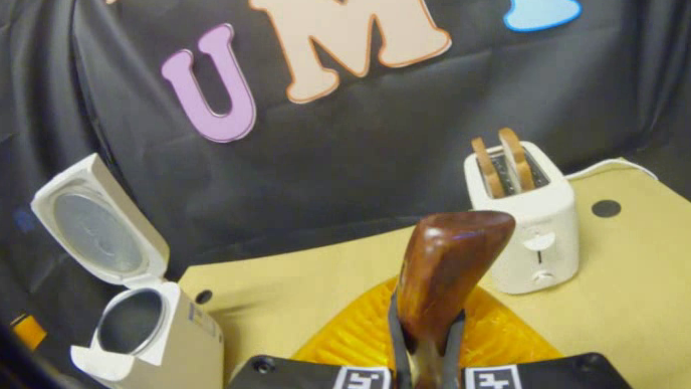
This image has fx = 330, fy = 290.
what is distance of point (x=552, y=113) to the camera
Give it in cm. Just the number.
=> 53.6
hey which is further back, point (x=501, y=48) or point (x=228, y=307)
=> point (x=228, y=307)
Which is farther away in this picture, point (x=553, y=241) or point (x=357, y=195)?
=> point (x=357, y=195)
how far is point (x=228, y=307) from point (x=553, y=241) in real life
Give it in cm. Just the number.
=> 63.8
What's the distance from my viewpoint to point (x=531, y=71)? Give it in cm. Just the number.
=> 52.5
Find the distance between point (x=501, y=48) and point (x=552, y=113). Give it in cm. Just the number.
=> 18.6
what is distance of point (x=186, y=190) to the camera
Give it in cm. Just the number.
=> 88.8
Find the real distance, not the image one, between point (x=357, y=195) and point (x=531, y=71). Give it in cm. Just the number.
=> 50.9
